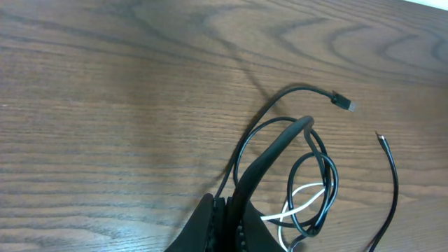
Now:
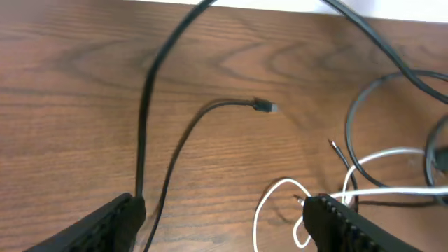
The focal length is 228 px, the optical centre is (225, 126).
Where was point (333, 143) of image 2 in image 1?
[382, 137]
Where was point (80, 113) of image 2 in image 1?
[137, 64]
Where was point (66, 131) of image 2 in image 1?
[121, 81]
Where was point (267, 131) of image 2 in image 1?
[319, 114]
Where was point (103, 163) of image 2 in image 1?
[155, 121]
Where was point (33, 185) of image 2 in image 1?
[85, 133]
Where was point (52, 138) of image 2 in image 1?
[106, 87]
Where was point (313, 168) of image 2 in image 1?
[360, 159]
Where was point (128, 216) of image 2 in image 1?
on the gripper
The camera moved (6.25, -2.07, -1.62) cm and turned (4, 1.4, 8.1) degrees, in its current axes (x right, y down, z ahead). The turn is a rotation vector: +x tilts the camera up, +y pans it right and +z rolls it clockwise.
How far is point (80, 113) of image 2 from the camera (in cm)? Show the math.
Match in image 1: (137, 64)
Lens distortion: small
With the camera's turn undone = (137, 64) rotated by (-4, -1.4, -8.1) degrees = (125, 93)
Shift in x = 125 − 80 = 45 px
Pixels from centre = 125 − 225 = -100 px
Depth = (focal length × move right − pixels from centre × move ahead) / shift = (228 × 6.25 − (-100) × (-1.62)) / 45 = (1425 − 162) / 45 = 1263 / 45 = 28.1 cm
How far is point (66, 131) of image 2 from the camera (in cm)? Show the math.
Match in image 1: (121, 81)
Lens distortion: small
With the camera's turn undone = (121, 81) rotated by (-4, -1.4, -8.1) degrees = (111, 112)
Shift in x = 111 − 66 = 45 px
Pixels from centre = 111 − 225 = -114 px
Depth = (focal length × move right − pixels from centre × move ahead) / shift = (228 × 6.25 − (-114) × (-1.62)) / 45 = (1425 − 184.68) / 45 = 1240.32 / 45 = 27.6 cm
